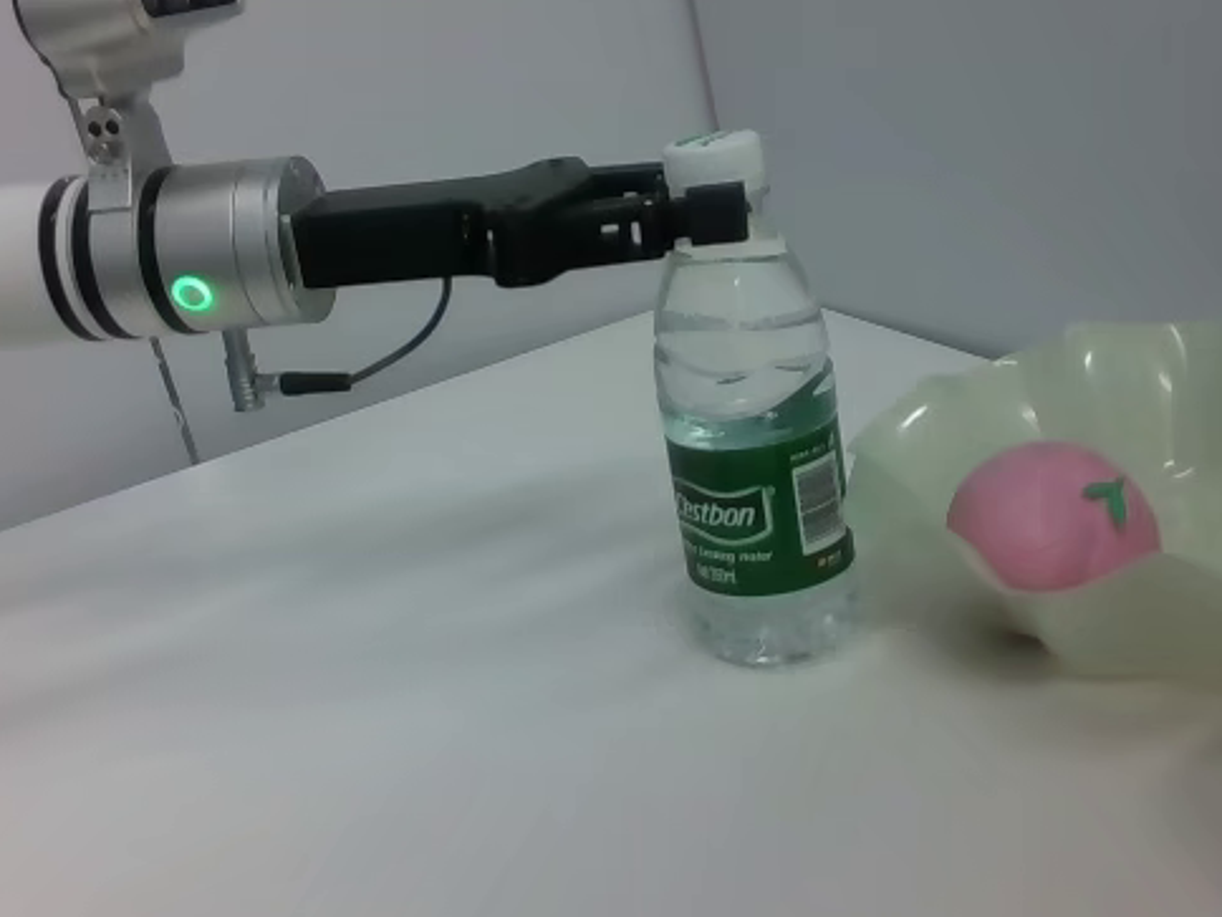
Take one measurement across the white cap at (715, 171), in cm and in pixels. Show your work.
True size ~ 3.0 cm
Edge pixels: (667, 176), (762, 168)
Size in pixels = sqrt((762 - 667)**2 + (176 - 168)**2) = 95 px
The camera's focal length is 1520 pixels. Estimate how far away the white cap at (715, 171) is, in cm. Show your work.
Distance = focal length * true size / size in pixels = 1520 * 3.0 / 95 = 48.0 cm
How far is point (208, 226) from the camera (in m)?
0.505
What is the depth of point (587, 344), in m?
0.930
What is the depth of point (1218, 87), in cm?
58.8
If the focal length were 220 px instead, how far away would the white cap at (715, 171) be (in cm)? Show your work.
Distance = focal length * true size / size in pixels = 220 * 3.0 / 95 = 6.9 cm
